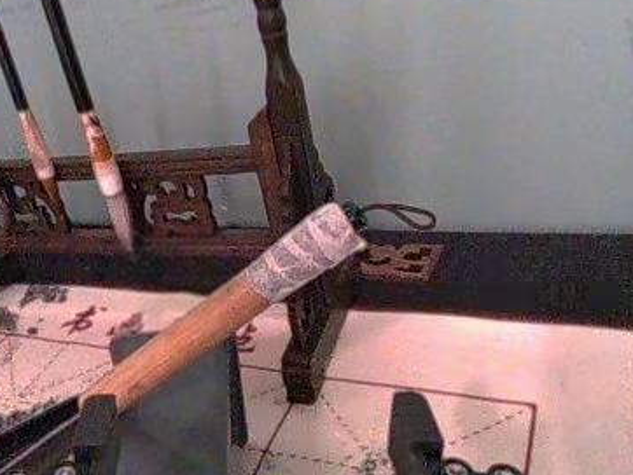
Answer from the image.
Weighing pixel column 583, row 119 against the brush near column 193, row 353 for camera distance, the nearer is the brush near column 193, row 353.
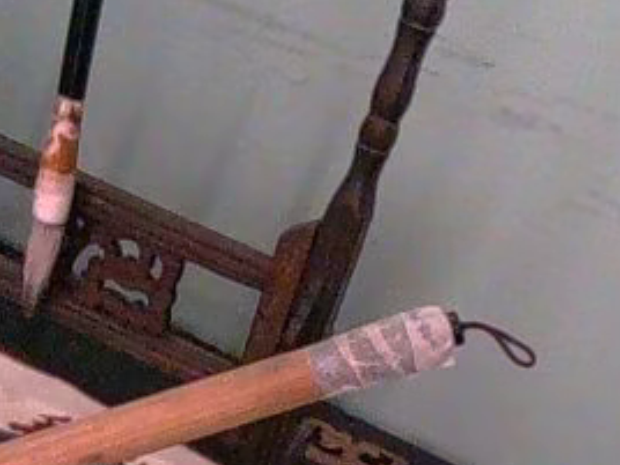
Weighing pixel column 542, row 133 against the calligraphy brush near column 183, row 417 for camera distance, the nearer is the calligraphy brush near column 183, row 417.
